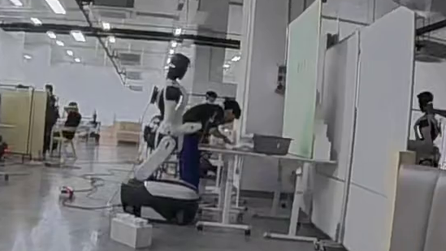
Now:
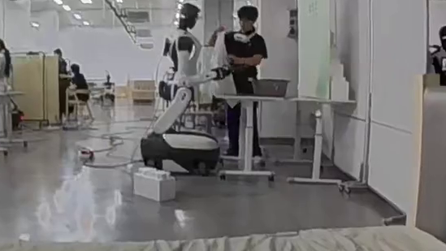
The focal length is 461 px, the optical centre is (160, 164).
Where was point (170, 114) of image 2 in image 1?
[153, 161]
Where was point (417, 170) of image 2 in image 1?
[388, 243]
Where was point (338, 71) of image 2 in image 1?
[321, 131]
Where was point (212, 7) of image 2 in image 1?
[203, 56]
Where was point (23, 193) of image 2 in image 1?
[0, 227]
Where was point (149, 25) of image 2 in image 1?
[139, 68]
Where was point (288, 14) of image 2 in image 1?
[277, 70]
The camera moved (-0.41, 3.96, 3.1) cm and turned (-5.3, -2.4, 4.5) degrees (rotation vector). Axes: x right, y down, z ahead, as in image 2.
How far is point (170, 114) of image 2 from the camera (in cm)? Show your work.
Same point in image 1: (153, 161)
Lens distortion: small
Corrected for the turn = (153, 161) rotated by (5.3, 2.4, -4.5) degrees = (170, 118)
Shift in y = 118 - 114 = 4 px, too small to triangulate
Depth: about 403.6 cm
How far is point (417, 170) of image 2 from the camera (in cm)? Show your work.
Same point in image 1: (388, 243)
Lens distortion: too large to triangulate
Depth: about 101.2 cm
